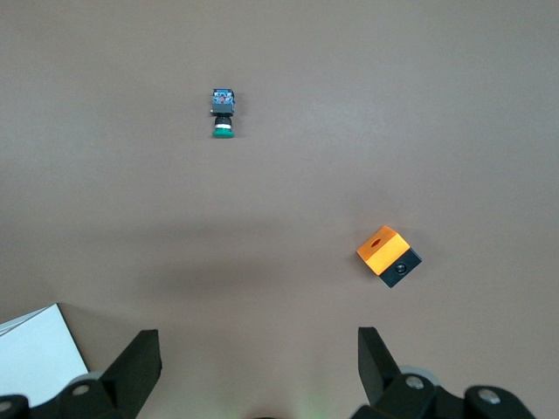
### From the tips of the fingers, how far forward along the approach axis is the orange block located at (388, 257) (cm)? Return JSON.
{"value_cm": 38.7}

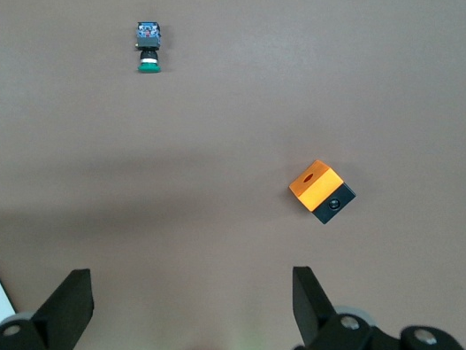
### From the tips of the fingers, how far forward along the approach axis is the orange block located at (322, 191) (cm)? Return JSON.
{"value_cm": 38.0}

